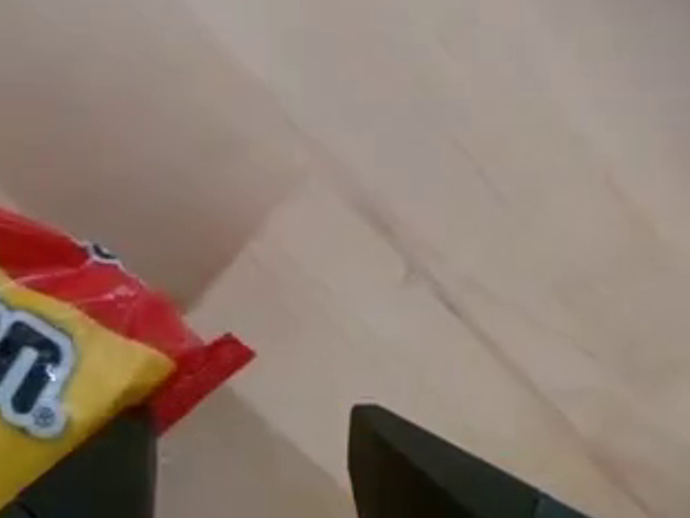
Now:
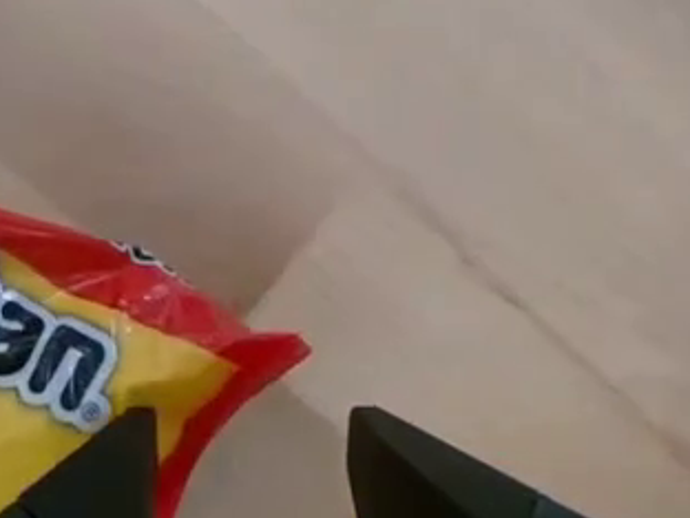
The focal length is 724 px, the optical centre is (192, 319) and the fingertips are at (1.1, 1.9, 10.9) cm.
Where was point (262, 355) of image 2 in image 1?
[212, 362]
